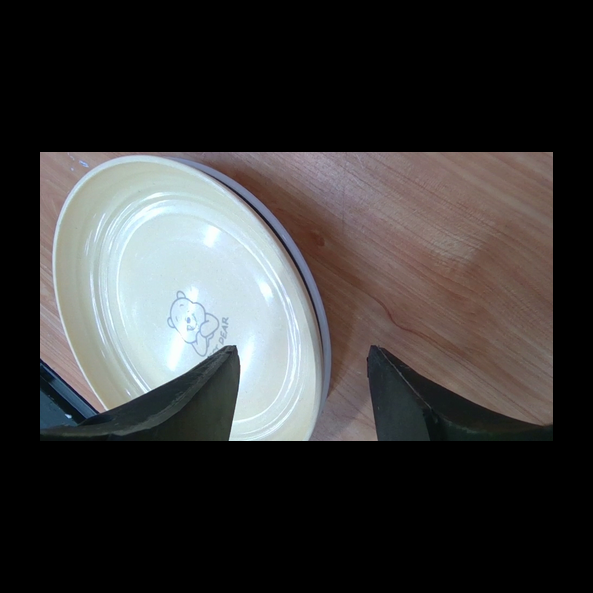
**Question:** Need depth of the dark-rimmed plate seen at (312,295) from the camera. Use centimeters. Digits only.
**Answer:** 17.1

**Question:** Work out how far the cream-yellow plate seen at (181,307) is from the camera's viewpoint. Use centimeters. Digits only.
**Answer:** 22.3

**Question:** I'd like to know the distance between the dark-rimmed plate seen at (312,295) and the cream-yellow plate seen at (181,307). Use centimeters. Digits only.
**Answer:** 9.6

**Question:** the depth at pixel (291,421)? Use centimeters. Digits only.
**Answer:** 19.0

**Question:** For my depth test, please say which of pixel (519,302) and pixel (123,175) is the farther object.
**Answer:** pixel (123,175)

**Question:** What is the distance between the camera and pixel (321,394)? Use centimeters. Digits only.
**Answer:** 16.8

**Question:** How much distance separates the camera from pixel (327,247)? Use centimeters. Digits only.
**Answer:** 18.4

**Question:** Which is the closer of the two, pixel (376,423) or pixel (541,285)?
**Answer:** pixel (376,423)

